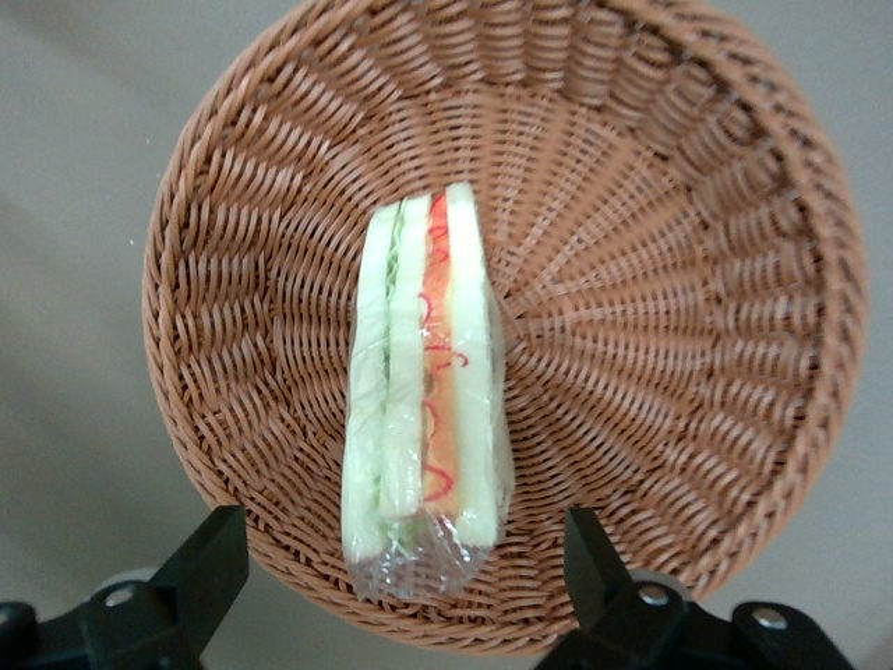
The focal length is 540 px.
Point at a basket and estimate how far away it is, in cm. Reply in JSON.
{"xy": [671, 351], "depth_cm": 25.4}
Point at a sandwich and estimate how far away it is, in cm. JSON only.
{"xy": [424, 390], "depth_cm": 17.6}
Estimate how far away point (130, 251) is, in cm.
28.7
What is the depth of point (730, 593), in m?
0.28
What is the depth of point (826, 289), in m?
0.20
